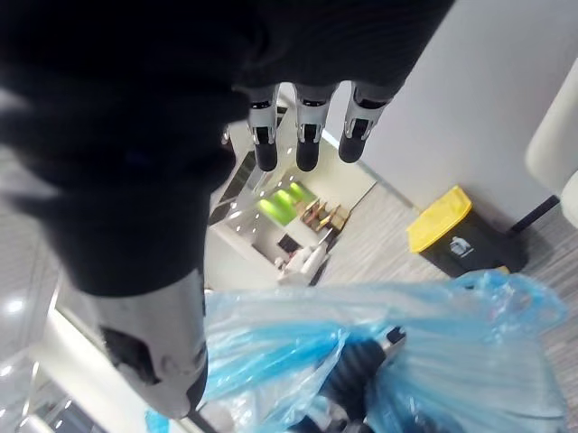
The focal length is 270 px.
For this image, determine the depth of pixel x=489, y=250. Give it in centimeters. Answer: 120.4
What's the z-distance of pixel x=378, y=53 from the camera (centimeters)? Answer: 5.6
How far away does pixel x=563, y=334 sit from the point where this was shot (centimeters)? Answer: 86.4
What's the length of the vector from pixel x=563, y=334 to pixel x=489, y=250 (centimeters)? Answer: 41.7
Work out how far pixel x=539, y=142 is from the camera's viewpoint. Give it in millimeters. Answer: 804
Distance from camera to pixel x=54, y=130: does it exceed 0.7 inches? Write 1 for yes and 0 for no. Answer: 1
